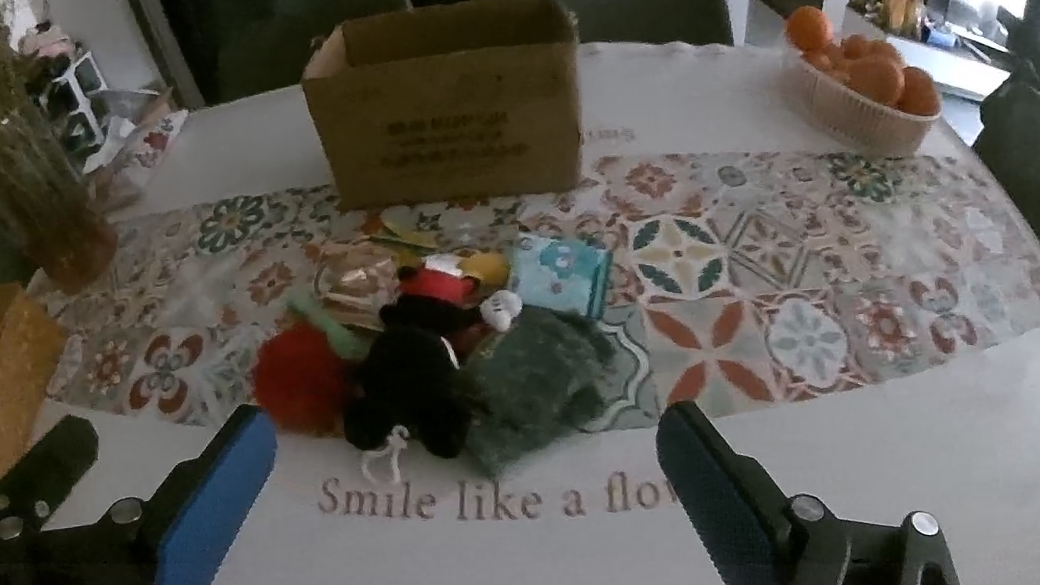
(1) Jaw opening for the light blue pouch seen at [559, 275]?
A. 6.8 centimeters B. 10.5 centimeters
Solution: A
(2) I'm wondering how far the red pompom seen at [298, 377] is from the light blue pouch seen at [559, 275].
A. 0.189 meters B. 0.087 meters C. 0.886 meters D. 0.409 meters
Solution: A
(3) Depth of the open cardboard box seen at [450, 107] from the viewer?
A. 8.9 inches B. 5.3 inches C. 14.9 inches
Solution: C
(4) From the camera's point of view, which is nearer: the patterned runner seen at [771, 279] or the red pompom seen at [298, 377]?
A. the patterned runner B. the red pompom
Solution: B
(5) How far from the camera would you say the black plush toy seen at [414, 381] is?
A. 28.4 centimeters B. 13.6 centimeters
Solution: A
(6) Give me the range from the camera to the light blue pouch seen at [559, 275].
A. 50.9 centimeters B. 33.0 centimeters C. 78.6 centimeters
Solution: B
